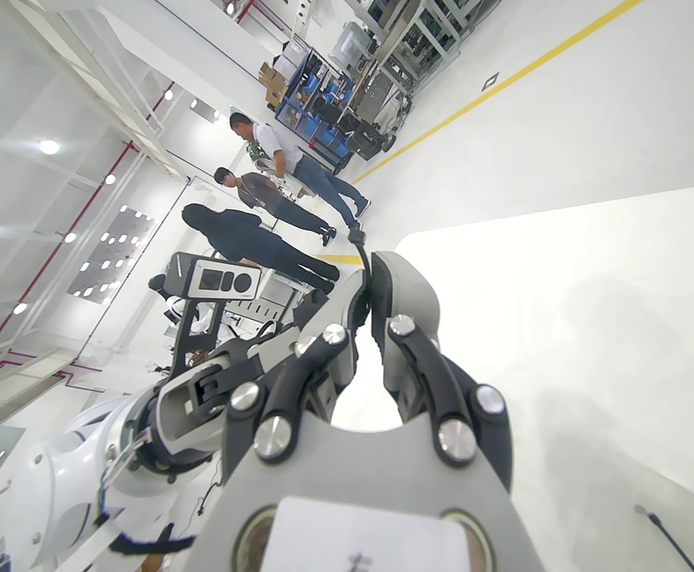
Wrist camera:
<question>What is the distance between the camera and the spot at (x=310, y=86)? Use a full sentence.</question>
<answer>From the viewpoint of this photo, the spot at (x=310, y=86) is 465 centimetres away.</answer>
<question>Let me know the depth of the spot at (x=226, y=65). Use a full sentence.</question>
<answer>The camera sees the spot at (x=226, y=65) at a depth of 439 centimetres.</answer>
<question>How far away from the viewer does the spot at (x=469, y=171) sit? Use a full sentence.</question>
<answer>The estimated depth of the spot at (x=469, y=171) from the camera is 173 centimetres.</answer>
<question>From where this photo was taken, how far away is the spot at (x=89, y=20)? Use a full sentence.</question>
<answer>Judging by eye, the spot at (x=89, y=20) is 378 centimetres from the camera.</answer>
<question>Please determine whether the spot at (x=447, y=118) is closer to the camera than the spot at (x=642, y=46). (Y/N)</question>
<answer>N</answer>
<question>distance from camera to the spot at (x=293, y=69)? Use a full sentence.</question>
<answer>From the lens, the spot at (x=293, y=69) is about 463 centimetres away.</answer>
